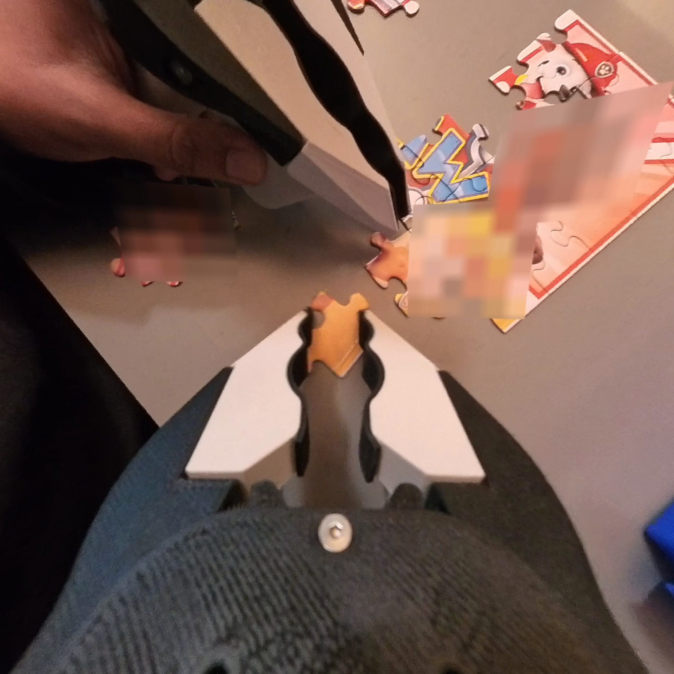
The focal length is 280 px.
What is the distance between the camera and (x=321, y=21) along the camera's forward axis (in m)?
0.10

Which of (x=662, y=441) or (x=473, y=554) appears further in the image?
(x=662, y=441)

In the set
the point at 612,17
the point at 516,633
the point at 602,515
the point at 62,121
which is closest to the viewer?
the point at 516,633

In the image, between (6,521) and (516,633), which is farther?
(6,521)

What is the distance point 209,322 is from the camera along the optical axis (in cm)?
16.2

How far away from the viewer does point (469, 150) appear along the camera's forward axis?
0.546 feet

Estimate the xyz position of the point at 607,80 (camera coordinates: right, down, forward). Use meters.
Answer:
(0.160, -0.152, 0.167)

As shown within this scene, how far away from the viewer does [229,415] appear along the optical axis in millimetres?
77

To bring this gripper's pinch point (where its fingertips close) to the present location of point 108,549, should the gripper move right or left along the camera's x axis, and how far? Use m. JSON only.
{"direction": "left", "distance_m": 0.041}

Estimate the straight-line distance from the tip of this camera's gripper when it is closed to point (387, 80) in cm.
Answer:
14.7

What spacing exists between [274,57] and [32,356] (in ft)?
0.65

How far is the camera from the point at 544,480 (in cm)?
6.2

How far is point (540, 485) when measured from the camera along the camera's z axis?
61 millimetres

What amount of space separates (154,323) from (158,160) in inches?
3.40

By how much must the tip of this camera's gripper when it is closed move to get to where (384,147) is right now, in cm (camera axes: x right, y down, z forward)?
(2.1, -6.9, -2.8)

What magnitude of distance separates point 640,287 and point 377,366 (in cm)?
16.5

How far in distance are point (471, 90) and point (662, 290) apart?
6.17 inches

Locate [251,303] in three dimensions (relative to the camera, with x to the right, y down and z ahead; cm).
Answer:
(-4.9, -1.9, 16.2)

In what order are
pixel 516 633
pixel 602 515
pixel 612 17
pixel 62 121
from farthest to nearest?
pixel 612 17 → pixel 602 515 → pixel 62 121 → pixel 516 633

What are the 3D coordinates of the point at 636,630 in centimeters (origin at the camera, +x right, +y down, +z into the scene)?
(14.5, 14.2, 13.7)

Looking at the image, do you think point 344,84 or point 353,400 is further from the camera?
point 353,400

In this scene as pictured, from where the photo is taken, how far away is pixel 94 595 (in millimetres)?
45

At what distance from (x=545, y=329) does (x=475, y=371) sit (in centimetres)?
4.5

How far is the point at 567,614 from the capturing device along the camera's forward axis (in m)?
0.04

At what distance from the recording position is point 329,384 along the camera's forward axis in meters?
0.16

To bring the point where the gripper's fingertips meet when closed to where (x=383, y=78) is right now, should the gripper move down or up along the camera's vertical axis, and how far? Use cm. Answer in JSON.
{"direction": "up", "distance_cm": 14.4}
